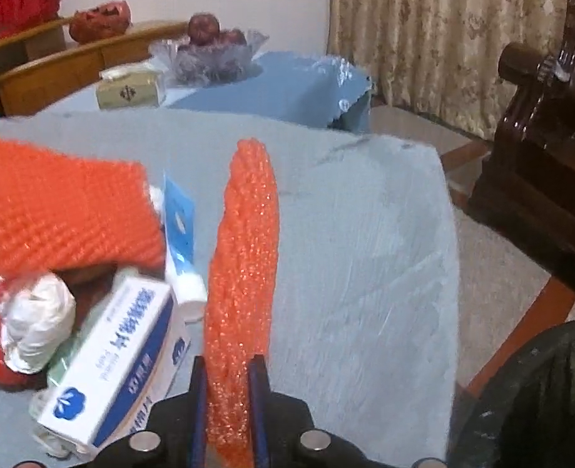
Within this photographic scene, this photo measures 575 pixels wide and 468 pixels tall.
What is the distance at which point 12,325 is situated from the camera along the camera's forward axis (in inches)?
5.98

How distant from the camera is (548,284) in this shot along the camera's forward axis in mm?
1014

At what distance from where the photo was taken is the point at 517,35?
1507 mm

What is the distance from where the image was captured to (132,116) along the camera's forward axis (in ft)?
1.91

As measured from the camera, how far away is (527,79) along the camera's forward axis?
0.96m

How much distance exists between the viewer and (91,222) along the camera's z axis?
212 millimetres

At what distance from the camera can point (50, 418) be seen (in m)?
0.14

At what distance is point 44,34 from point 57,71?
21.3cm

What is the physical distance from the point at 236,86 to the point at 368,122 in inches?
19.89

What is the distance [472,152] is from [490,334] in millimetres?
1171

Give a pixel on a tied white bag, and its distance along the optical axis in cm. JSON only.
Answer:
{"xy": [40, 324], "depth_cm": 16.0}

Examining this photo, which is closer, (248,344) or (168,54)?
(248,344)

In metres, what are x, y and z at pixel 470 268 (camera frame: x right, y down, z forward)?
(0.555, 0.091, 1.067)

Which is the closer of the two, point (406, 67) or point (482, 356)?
point (482, 356)

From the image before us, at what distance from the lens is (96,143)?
51.7 cm

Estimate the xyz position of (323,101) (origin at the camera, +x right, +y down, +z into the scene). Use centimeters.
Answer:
(8.5, -29.2, 81.9)

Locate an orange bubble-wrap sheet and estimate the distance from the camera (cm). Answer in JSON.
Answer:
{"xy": [243, 293], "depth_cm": 12.5}

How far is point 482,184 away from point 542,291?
0.41 meters

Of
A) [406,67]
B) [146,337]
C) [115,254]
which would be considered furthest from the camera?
[406,67]
